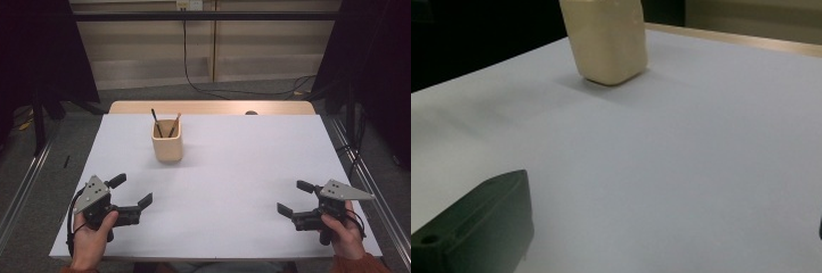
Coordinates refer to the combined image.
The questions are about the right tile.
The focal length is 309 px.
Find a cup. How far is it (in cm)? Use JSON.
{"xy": [605, 36], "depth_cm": 36.8}
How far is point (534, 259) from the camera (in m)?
0.21
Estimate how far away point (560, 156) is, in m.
0.30
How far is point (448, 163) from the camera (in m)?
0.32
